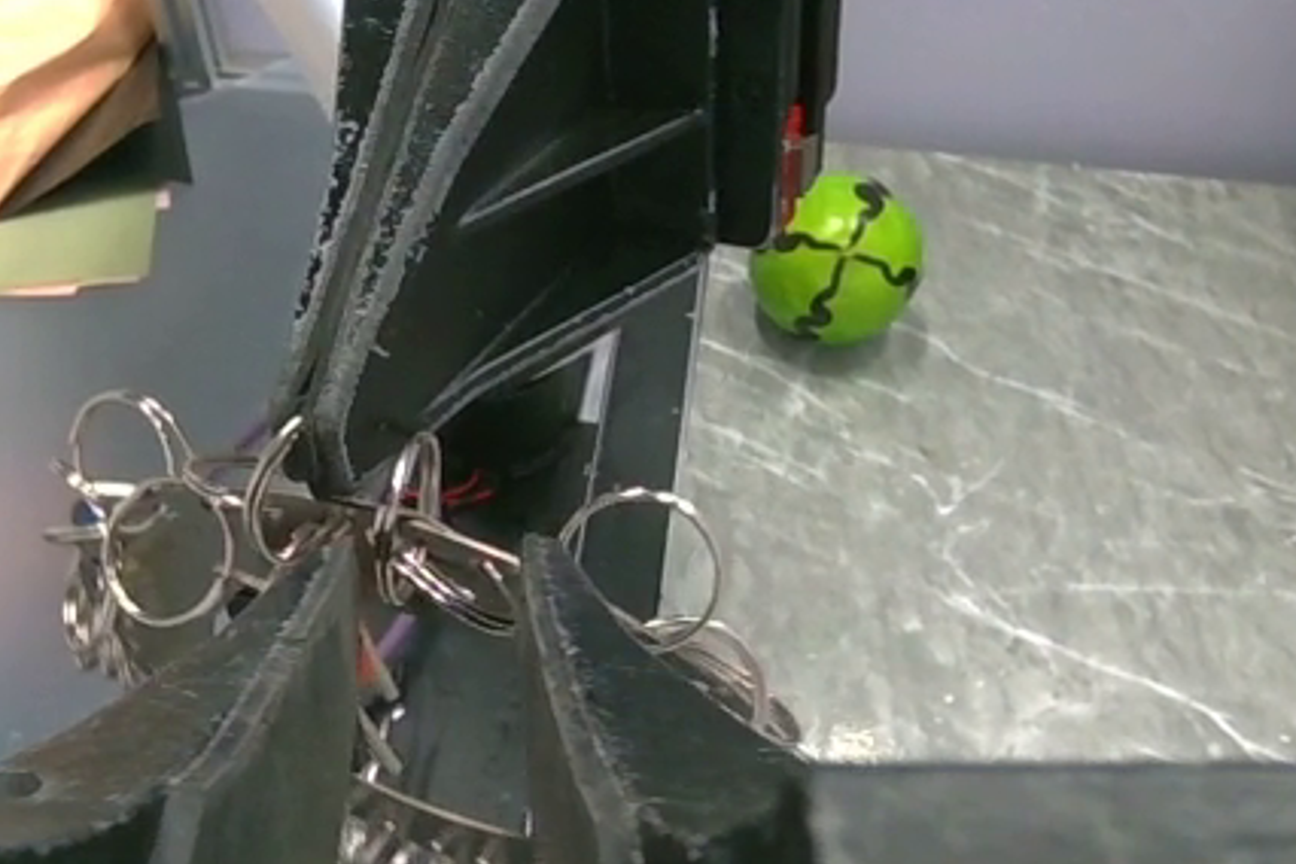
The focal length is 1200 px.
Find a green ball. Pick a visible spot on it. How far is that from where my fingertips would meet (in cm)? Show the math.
Where the fingertips would meet: at (432, 562), depth ≈ 14.9 cm
Green ball: at (835, 281), depth ≈ 54.9 cm
Forward = object depth - fingertip depth = 54.9 - 14.9 = 40.0 cm
Right of the fingertips ≈ 17.0 cm
Down from the fingertips ≈ -7.9 cm
Total distance = sqrt(forward^2 + right^2 + down^2) = sqrt(40.0^2 + 17.0^2 + (-7.9)^2) = 44.2 cm
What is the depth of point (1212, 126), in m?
0.688
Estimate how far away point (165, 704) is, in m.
0.093
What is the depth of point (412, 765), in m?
0.470
